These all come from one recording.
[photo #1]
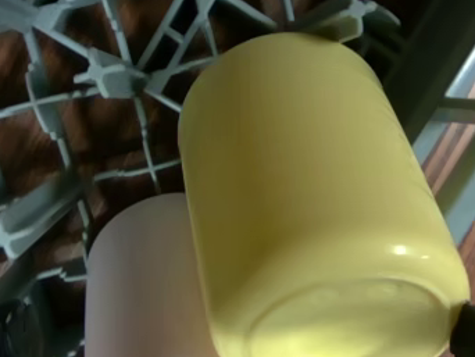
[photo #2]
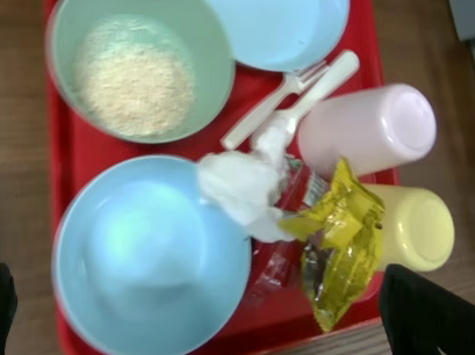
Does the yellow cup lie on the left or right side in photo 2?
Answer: Right
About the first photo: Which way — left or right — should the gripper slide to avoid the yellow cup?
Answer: Left
